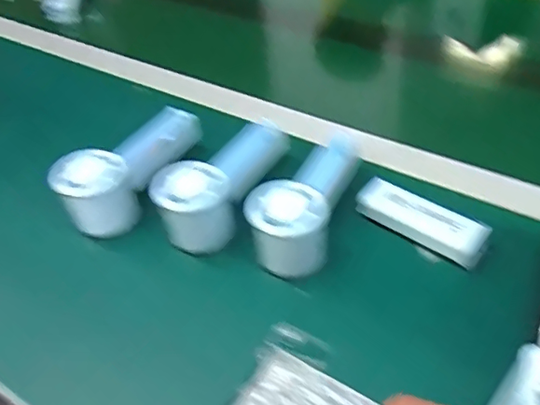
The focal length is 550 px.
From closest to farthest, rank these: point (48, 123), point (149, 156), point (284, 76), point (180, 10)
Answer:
point (149, 156), point (48, 123), point (180, 10), point (284, 76)

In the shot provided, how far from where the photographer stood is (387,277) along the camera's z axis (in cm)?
58.9

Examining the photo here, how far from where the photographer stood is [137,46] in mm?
1665

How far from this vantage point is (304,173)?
0.477m

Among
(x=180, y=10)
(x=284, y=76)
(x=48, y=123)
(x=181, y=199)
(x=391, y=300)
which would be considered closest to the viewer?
(x=181, y=199)

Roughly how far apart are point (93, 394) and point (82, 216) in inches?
8.64

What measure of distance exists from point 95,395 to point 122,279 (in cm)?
14.1

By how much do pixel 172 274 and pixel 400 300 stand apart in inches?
9.63

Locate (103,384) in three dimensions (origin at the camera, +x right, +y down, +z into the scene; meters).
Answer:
(-0.175, 0.193, 0.592)

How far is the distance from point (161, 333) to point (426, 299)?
0.946 feet

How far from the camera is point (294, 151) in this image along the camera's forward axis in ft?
1.803

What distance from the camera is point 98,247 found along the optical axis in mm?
518

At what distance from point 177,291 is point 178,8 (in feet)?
4.109

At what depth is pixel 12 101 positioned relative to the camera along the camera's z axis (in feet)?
2.355

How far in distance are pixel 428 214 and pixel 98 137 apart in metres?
0.457

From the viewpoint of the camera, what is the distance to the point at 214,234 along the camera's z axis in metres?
0.471

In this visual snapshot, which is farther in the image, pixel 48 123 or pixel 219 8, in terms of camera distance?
pixel 219 8

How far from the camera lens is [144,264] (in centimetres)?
54.9

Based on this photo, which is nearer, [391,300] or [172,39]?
[391,300]

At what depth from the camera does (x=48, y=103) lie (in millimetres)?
725

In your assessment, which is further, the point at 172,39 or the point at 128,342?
the point at 172,39

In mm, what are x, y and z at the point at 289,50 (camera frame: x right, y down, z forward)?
(77, -587, 2114)

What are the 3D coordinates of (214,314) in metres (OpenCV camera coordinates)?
(-0.061, 0.124, 0.606)
